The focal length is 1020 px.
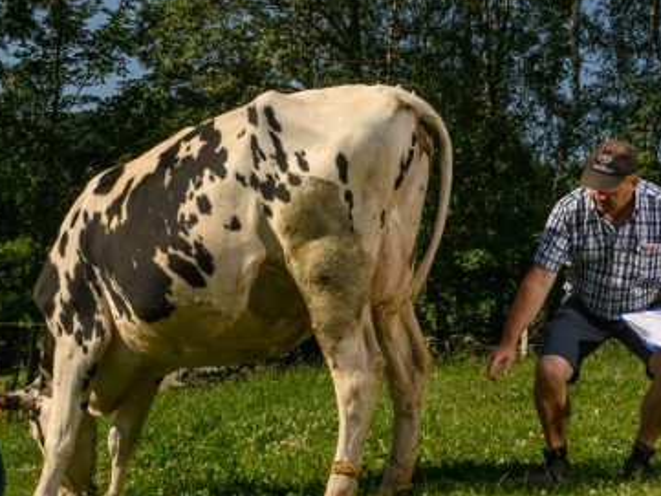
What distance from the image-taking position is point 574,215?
6749mm

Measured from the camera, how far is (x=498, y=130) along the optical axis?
91.6ft

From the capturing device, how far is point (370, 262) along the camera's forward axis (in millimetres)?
6020

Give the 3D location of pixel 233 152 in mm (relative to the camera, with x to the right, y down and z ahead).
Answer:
(-591, -584, 6270)

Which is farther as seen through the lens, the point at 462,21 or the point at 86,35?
the point at 86,35

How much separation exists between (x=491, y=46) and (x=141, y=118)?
12.9 meters

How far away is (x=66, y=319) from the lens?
23.2 feet

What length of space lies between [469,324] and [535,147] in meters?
6.70

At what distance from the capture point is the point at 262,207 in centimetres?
612

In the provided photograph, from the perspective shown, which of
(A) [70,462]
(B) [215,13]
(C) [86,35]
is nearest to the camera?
(A) [70,462]

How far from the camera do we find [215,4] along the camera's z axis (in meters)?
27.9

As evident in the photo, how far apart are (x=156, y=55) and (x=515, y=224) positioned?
41.3 feet

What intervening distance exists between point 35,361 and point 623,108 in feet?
54.6

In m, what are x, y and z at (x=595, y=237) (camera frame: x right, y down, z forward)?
(1.77, -0.07, 6.71)

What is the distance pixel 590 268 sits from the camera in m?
6.76

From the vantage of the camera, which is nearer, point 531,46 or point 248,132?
point 248,132

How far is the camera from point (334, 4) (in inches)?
1081

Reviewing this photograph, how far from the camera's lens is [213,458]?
8169mm

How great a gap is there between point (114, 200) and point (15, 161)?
2919cm

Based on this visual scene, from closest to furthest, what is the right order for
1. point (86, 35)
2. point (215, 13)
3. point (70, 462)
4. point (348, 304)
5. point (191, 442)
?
point (348, 304)
point (70, 462)
point (191, 442)
point (215, 13)
point (86, 35)

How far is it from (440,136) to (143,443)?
4543 mm

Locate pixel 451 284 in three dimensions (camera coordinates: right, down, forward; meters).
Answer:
(2.89, 0.87, 24.17)

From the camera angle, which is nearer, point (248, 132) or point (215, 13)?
point (248, 132)
